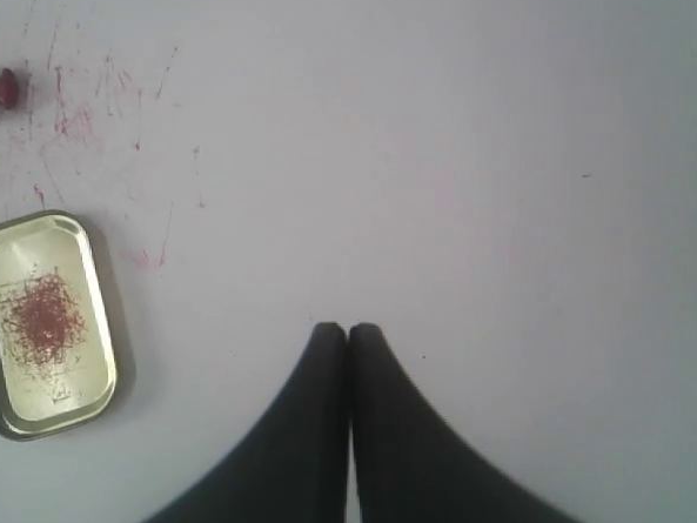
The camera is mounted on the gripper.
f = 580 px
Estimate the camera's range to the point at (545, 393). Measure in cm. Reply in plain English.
Its depth is about 34.7 cm.

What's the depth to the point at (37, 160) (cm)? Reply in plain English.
Depth: 37.9 cm.

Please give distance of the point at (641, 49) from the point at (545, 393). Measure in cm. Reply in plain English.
Best guess: 22.8 cm.

